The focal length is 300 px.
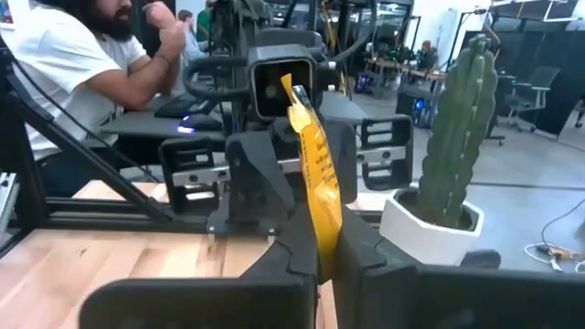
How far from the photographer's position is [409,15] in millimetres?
4536

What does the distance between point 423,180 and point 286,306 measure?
442mm

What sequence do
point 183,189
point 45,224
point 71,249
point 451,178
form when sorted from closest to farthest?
point 183,189
point 451,178
point 71,249
point 45,224

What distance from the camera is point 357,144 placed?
0.23m

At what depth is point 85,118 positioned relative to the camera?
96.7 centimetres

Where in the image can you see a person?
(74, 63)

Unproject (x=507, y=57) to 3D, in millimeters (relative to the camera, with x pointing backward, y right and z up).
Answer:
(-4572, 3397, 1710)

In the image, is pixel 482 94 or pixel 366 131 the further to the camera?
pixel 482 94

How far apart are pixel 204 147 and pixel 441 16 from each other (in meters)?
5.35

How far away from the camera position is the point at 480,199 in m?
2.68

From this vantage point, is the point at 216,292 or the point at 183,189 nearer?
the point at 216,292

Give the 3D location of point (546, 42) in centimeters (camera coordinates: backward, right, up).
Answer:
(-431.7, 376.9, 182.8)

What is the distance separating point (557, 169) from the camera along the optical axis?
11.792 ft

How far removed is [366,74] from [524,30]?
233.5 cm

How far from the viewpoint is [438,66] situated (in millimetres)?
4704

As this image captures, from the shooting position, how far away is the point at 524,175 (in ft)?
10.86

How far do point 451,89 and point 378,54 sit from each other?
4973 mm

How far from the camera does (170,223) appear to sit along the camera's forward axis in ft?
1.75
